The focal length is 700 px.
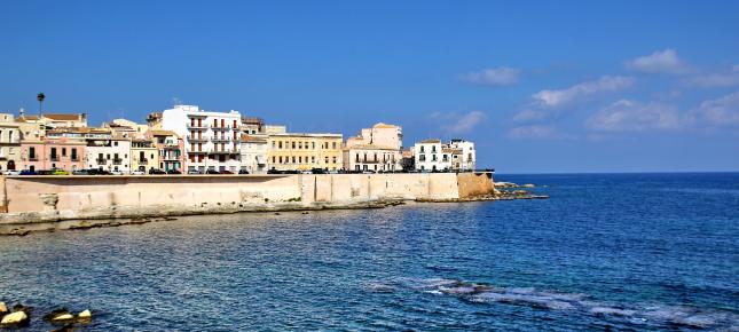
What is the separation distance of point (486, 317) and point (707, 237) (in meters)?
38.6

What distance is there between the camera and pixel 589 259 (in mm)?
47625

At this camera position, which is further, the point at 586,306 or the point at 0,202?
the point at 0,202

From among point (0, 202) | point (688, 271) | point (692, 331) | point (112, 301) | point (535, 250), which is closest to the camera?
point (692, 331)

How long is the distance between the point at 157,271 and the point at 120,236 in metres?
18.7

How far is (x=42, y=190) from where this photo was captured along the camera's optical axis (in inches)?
2793

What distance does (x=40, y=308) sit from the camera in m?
32.7

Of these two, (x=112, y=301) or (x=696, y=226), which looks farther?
(x=696, y=226)

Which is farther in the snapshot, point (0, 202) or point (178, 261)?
point (0, 202)

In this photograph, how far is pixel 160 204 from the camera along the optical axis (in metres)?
78.6

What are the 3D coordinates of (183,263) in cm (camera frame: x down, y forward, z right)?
(629, 4481, -1191)

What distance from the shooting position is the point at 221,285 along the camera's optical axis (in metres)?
38.0

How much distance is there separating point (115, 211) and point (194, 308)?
1817 inches

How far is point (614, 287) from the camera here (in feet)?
122

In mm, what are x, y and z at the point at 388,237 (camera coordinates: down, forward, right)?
(6061, 59094, 1649)

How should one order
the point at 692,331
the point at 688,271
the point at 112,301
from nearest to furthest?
the point at 692,331, the point at 112,301, the point at 688,271

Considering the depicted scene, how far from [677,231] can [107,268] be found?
166 feet

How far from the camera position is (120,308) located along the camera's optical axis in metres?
32.8

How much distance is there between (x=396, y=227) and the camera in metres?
68.1

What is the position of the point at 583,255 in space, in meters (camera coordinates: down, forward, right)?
(6.36, 49.34, 15.14)

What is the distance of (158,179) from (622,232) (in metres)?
49.7

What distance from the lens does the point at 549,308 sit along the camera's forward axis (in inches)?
1267

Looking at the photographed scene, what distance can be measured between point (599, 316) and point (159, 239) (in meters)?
37.5
